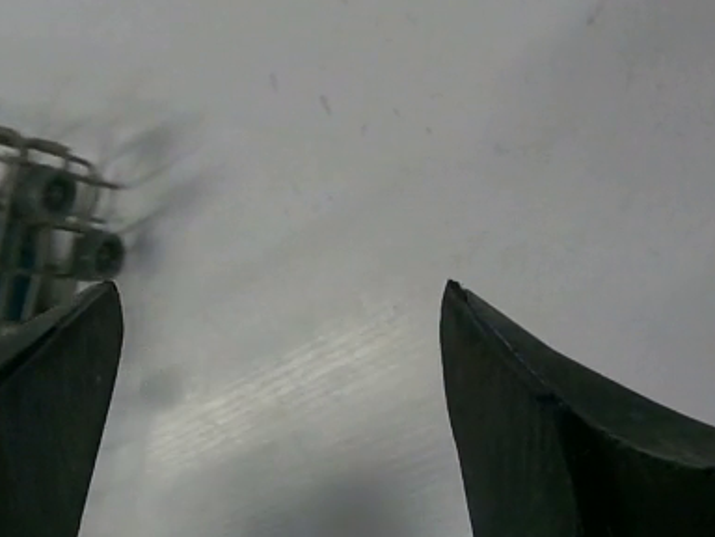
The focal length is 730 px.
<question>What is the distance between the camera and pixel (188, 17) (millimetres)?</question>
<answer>431 mm</answer>
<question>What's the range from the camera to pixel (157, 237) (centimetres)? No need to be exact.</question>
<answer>43 cm</answer>
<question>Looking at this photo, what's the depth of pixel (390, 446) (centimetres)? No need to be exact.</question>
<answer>38 cm</answer>
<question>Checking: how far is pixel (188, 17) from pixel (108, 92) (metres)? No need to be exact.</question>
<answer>0.07 m</answer>
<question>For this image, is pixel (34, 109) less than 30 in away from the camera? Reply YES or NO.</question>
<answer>YES</answer>
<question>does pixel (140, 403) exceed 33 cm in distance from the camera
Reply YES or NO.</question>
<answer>YES</answer>
